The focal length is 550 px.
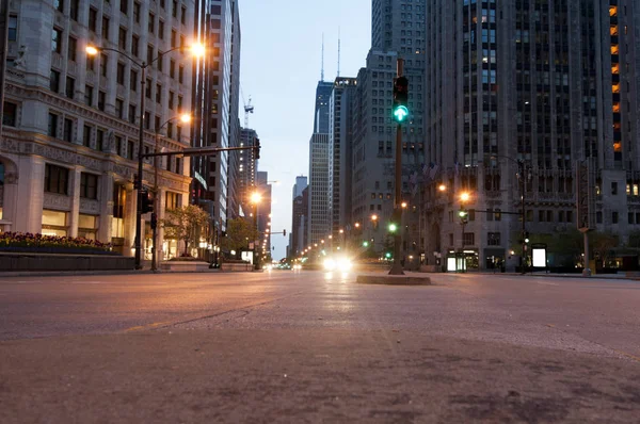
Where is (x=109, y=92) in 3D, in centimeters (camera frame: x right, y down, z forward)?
(-1984, -1130, 5219)

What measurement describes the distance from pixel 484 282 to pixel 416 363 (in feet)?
84.5

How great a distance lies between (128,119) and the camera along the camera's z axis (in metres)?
54.8

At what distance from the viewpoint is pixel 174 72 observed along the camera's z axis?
6256 cm

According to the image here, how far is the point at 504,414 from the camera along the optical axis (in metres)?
2.77

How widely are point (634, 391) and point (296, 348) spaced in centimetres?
251

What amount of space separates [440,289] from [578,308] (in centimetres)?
725

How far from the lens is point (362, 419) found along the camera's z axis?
2639mm

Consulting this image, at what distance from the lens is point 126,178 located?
5462 cm

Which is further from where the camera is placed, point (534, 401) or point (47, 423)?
point (534, 401)

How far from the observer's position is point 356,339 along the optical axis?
5363mm

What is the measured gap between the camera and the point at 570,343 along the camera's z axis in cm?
553

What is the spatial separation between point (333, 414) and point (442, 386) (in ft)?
3.12

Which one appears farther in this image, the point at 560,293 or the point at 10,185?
the point at 10,185

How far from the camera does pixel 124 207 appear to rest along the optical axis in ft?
186

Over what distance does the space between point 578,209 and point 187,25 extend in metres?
47.6

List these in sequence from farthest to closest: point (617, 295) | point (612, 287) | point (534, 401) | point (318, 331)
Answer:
point (612, 287) > point (617, 295) > point (318, 331) > point (534, 401)

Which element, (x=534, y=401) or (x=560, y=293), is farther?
(x=560, y=293)

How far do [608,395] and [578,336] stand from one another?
3313mm

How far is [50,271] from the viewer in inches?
1120

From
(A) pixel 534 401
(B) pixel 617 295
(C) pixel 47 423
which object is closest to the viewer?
(C) pixel 47 423

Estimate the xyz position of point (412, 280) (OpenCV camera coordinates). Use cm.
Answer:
(329, 245, 1975)

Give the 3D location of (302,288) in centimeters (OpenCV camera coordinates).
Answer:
(-55, 240, 1741)
